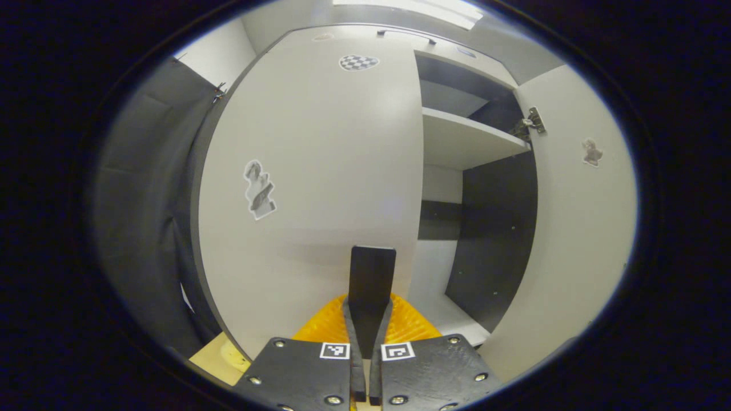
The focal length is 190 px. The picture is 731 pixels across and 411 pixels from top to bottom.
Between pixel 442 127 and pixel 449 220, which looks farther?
pixel 449 220

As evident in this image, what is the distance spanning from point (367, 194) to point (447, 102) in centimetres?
41.2

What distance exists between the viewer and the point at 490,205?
0.367 meters

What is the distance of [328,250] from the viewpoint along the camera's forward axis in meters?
0.169

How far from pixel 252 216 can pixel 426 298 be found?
56.1cm

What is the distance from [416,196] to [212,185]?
233mm

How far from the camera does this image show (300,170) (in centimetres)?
16.7

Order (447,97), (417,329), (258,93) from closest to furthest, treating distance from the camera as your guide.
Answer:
(417,329) < (258,93) < (447,97)

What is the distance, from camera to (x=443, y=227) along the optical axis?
0.491 meters

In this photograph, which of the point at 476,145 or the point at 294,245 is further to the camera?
the point at 476,145

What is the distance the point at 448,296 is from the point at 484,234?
10.99 inches

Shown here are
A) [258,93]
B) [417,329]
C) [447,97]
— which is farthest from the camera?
[447,97]

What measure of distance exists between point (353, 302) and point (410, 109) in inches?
8.92

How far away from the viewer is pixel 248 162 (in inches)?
6.38

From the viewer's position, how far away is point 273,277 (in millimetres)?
164

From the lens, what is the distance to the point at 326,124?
0.554ft

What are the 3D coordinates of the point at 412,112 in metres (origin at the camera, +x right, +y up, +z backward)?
(0.054, 0.123, -0.177)

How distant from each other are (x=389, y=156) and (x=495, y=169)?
0.336m

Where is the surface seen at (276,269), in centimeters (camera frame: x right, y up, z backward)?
(-9.2, -7.2, -16.5)

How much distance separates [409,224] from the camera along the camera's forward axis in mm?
175

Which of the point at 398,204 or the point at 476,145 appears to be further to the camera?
the point at 476,145

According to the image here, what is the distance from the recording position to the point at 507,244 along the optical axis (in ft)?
0.964

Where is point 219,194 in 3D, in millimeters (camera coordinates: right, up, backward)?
(-165, 17, -159)
